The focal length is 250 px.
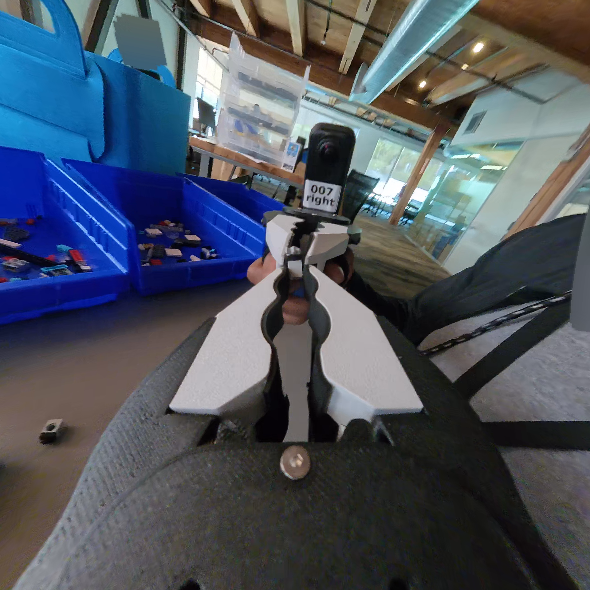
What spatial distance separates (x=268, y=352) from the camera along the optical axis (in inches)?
3.14

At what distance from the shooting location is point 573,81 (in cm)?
351.5

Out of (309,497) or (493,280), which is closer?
(309,497)

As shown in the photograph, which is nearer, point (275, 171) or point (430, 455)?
point (430, 455)

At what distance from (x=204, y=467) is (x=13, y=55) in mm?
658

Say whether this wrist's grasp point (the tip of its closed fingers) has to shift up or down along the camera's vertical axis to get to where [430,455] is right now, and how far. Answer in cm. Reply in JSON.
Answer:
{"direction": "down", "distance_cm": 5.2}

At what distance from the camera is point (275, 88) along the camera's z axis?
1416 millimetres

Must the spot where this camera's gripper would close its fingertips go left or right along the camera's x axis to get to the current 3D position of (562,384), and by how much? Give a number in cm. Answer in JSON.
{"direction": "right", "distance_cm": 17.0}

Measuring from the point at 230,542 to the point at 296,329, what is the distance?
347mm

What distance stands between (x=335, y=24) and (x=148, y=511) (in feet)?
23.36

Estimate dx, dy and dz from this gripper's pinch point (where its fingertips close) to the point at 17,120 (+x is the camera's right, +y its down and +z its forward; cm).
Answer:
(-46.8, -27.8, 26.5)

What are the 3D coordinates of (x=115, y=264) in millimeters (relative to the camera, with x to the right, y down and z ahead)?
(-214, -36, 295)

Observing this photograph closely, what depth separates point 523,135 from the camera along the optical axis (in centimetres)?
407.8

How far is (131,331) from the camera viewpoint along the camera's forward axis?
28.4cm

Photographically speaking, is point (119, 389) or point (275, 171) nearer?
point (119, 389)

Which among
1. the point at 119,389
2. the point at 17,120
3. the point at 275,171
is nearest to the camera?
the point at 119,389

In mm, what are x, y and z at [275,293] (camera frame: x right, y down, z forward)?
(-8, -1, 109)

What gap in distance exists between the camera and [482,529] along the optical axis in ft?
0.14

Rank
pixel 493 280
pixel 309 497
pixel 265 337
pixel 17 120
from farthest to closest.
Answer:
1. pixel 17 120
2. pixel 493 280
3. pixel 265 337
4. pixel 309 497

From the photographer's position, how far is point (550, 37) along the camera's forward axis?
8.432ft

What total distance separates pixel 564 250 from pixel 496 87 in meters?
7.25

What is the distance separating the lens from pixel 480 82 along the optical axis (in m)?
4.36

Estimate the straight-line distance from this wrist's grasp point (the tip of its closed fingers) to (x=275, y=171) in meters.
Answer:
1.51

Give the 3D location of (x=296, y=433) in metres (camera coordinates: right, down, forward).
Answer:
(0.002, 0.136, 0.243)

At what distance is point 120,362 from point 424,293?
1.349ft

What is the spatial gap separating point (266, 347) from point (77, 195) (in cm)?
40.4

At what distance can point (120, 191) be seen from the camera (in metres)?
0.47
